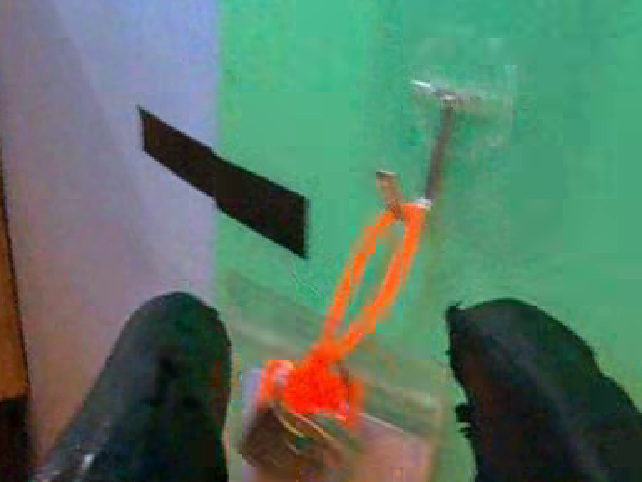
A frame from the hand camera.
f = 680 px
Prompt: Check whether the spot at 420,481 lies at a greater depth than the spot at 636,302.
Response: yes

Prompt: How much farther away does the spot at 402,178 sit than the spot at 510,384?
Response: 7.2 centimetres

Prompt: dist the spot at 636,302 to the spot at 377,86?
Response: 7.3 centimetres

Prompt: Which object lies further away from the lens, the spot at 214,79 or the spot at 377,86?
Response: the spot at 214,79

